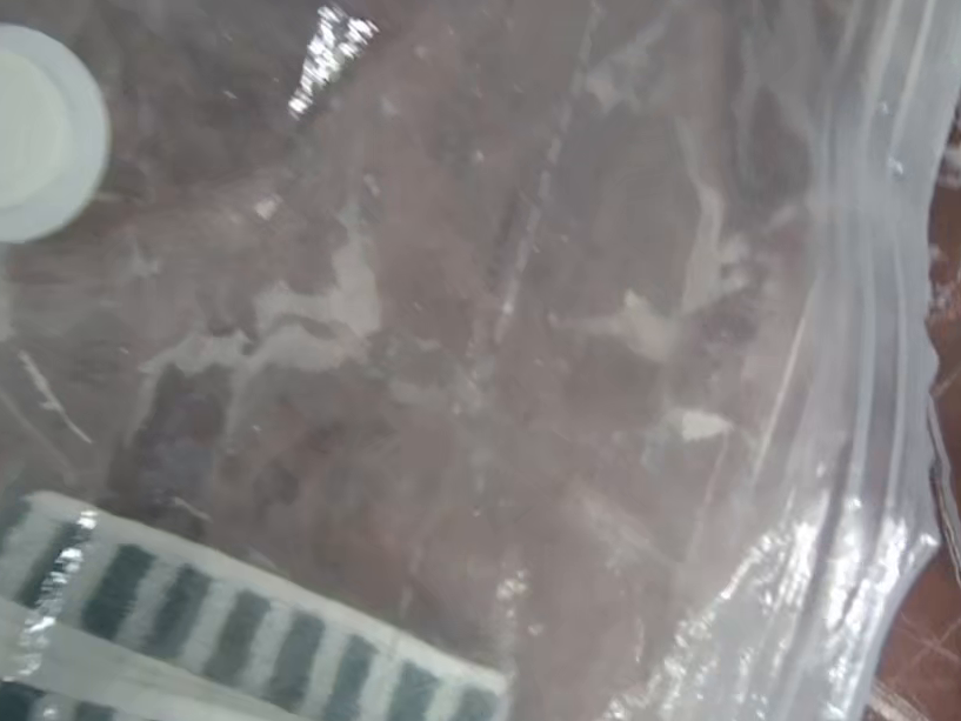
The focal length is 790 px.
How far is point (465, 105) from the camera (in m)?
0.258
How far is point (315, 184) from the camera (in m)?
0.247
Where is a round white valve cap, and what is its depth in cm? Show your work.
Location: (4, 133)
Edges: (4, 24), (4, 244)
Size in pixels = 244 - 24 = 220 px
Physical size ≈ 6.5 cm
Distance from the camera = focal length × physical size / size in pixels = 790 × 6.5 / 220 = 23.3 cm
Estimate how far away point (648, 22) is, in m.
0.272
